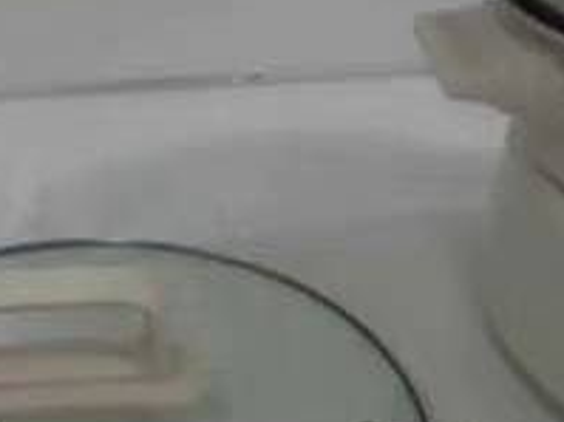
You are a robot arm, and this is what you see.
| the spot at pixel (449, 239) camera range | 20 inches. |
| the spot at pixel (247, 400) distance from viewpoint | 15 inches. |
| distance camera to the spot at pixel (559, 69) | 13 inches. |
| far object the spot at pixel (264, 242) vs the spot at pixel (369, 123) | The spot at pixel (369, 123). |
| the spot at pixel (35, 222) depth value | 20 inches. |
